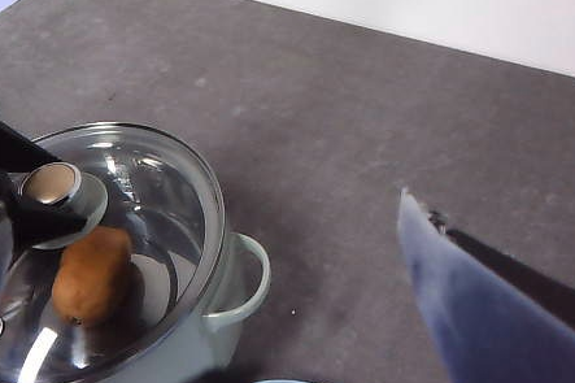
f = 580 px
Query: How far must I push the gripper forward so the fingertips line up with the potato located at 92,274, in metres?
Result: About 0.268 metres, forward only.
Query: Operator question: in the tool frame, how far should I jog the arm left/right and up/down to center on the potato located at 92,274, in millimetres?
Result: The gripper should go 91 millimetres to the left and 218 millimetres down.
